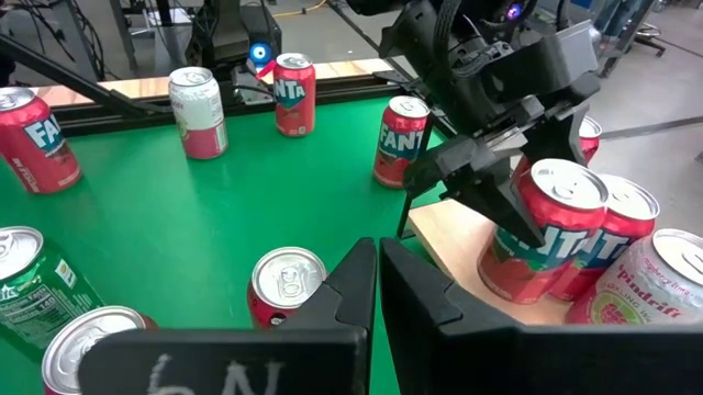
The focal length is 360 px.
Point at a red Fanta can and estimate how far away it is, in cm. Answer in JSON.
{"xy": [293, 70], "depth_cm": 52.6}
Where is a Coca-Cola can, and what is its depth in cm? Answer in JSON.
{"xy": [289, 275], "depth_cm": 26.5}
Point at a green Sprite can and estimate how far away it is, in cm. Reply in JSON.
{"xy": [47, 294], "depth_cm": 26.2}
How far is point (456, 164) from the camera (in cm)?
22.9
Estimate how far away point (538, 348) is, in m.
0.036
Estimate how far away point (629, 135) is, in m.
2.337
